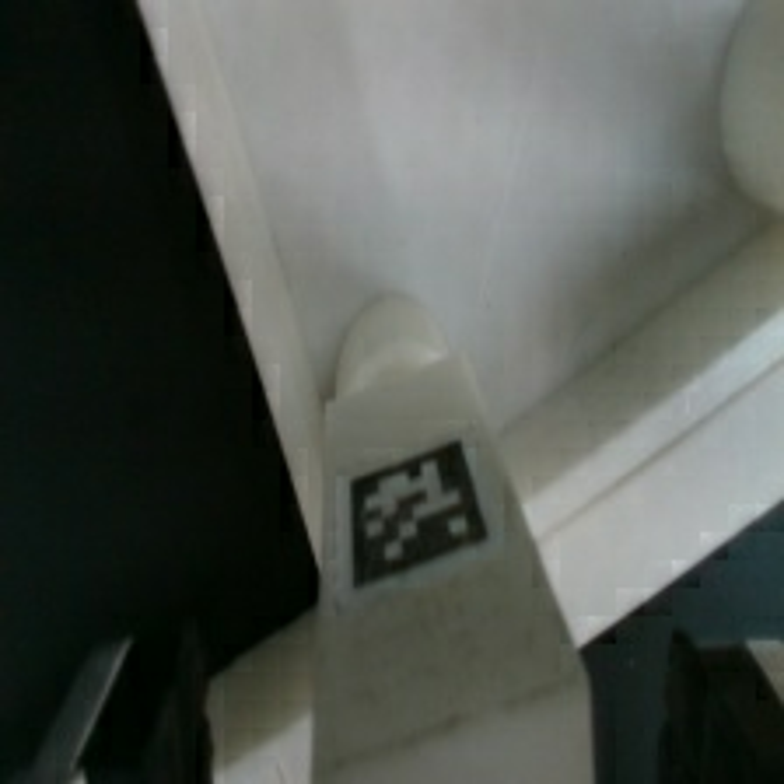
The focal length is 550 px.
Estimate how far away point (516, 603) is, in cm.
7.5
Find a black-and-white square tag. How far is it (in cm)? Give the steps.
Pixel: (421, 509)
Endpoints: (351, 535), (472, 490)
Size in the image = sqrt((472 - 351)^2 + (535 - 490)^2) = 129 px
Real size ≈ 2.0 cm
Depth = focal length * real size / size in the image = 550 * 2.0 / 129 = 8.5 cm
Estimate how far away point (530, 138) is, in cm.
14.5
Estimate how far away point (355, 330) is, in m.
0.145
